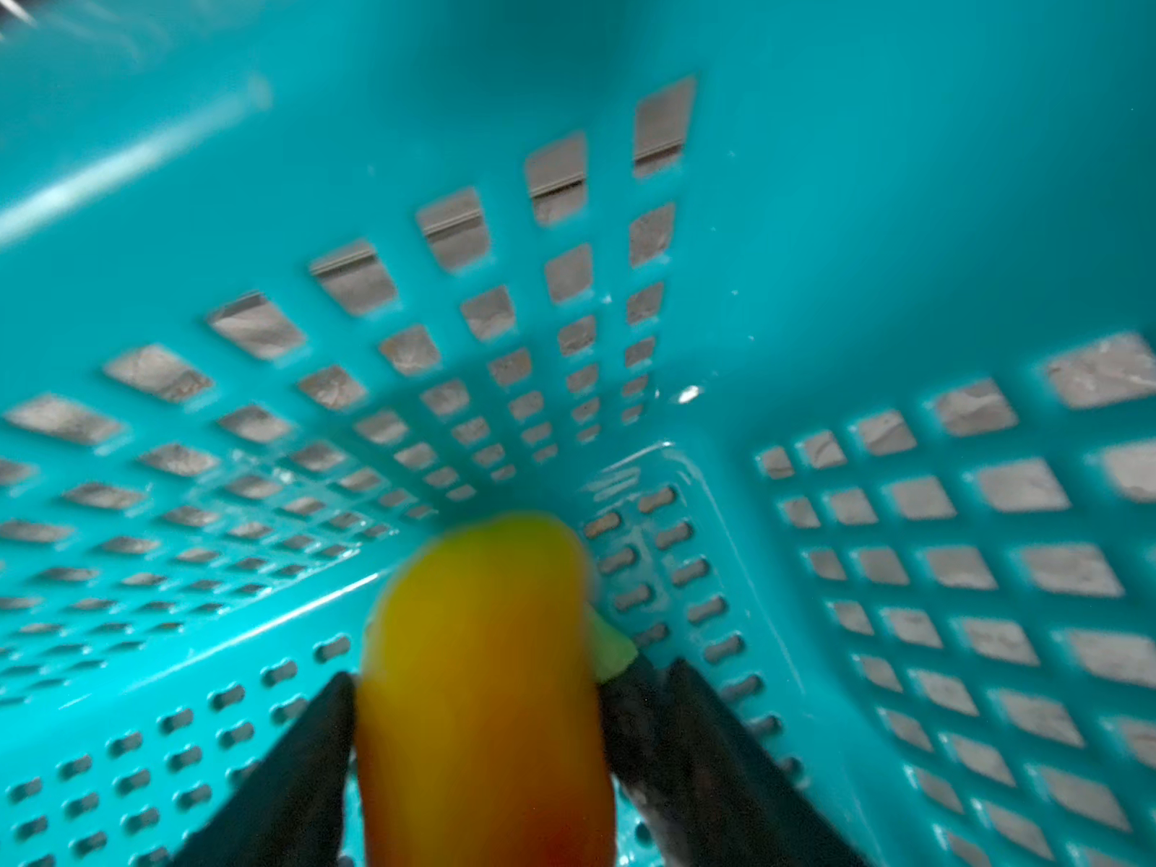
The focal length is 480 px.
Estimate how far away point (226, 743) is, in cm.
12.6
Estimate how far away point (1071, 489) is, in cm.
5.7
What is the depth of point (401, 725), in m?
0.075
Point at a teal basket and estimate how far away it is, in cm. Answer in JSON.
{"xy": [394, 326], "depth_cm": 5.3}
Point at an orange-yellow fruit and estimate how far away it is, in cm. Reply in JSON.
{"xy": [476, 738], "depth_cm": 7.1}
